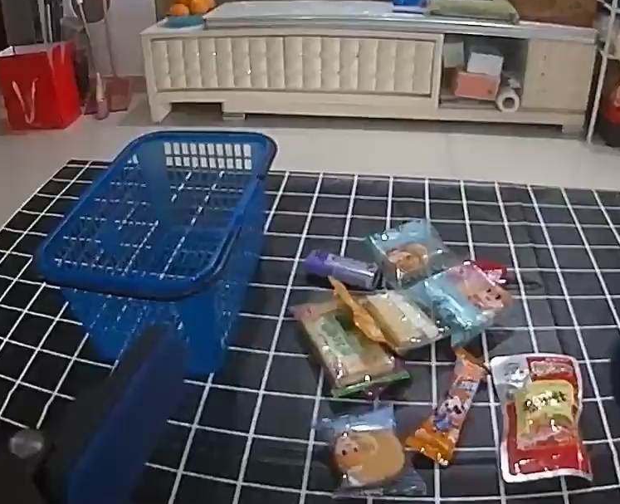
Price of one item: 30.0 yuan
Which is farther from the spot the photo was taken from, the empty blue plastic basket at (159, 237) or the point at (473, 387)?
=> the empty blue plastic basket at (159, 237)
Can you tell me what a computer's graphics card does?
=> It processes and produces the images shown on a screen.
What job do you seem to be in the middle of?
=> Probably putting the packaged items away
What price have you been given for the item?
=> 30.0 yuan
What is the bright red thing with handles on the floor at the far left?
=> A gift or shopping bag
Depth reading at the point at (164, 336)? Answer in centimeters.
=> 10.7 centimetres
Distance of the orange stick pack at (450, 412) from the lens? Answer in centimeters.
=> 38.4 centimetres
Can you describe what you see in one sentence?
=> A blue plastic basket stands beside a scatter of packaged snacks on a black cloth with a white grid, with a long cream cabinet behind.
